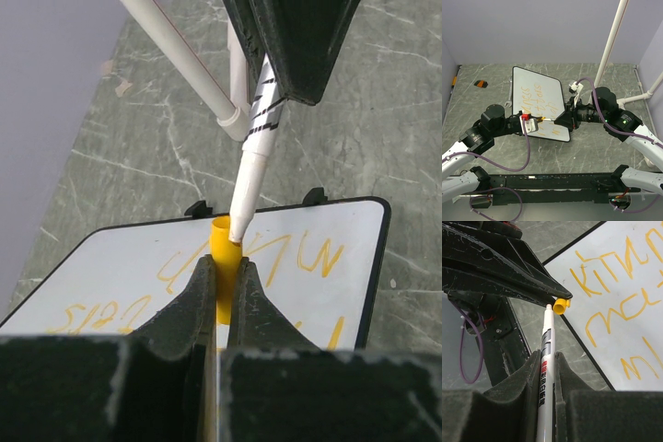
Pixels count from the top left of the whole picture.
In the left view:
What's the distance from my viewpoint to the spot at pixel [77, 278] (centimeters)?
48.4 centimeters

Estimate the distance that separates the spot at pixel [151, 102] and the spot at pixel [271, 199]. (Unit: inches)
12.5 inches

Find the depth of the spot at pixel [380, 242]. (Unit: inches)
12.0 inches

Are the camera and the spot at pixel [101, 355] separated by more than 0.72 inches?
yes

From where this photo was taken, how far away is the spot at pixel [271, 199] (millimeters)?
468 millimeters

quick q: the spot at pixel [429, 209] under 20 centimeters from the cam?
no

